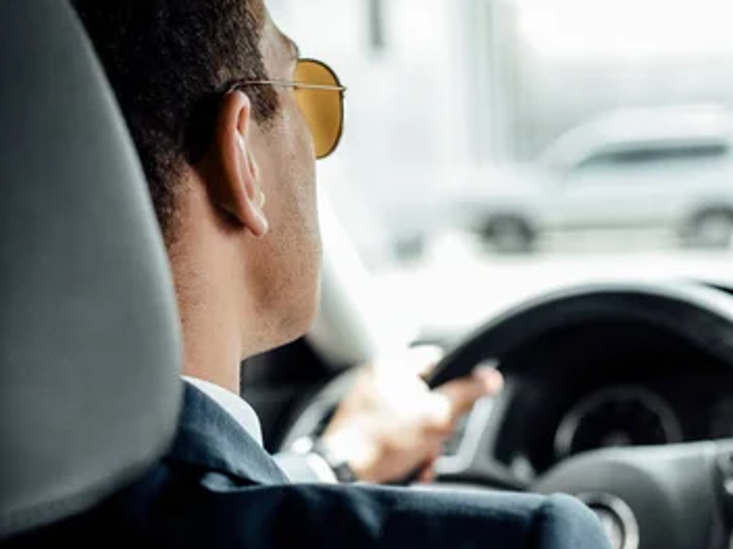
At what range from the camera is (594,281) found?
295 cm

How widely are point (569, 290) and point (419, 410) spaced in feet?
1.14

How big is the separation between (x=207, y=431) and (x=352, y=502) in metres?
0.16

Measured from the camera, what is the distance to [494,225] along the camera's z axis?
64.3 feet

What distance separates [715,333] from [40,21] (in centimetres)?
179

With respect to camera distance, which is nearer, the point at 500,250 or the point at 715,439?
the point at 715,439

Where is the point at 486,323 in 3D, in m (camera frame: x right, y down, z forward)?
(0.22, 0.09, 3.07)

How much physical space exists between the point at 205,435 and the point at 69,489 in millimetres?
312

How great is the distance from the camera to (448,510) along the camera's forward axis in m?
1.37

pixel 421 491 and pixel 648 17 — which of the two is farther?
pixel 648 17

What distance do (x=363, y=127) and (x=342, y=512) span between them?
889 inches

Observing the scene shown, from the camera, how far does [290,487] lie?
1.43 metres

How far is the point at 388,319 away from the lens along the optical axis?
377cm

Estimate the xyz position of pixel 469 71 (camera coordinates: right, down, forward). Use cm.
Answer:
(157, -309, 2557)

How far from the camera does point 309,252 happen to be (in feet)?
5.94

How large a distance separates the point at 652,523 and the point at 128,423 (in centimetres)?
170

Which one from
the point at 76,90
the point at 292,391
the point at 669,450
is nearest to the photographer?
the point at 76,90

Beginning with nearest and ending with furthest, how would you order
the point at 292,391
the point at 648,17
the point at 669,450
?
1. the point at 669,450
2. the point at 292,391
3. the point at 648,17

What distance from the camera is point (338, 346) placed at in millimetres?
3659

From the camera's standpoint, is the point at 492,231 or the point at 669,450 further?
the point at 492,231

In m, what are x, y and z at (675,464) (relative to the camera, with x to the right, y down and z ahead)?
(0.51, 0.31, 2.76)

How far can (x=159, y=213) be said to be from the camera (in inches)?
63.2

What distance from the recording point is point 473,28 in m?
25.5
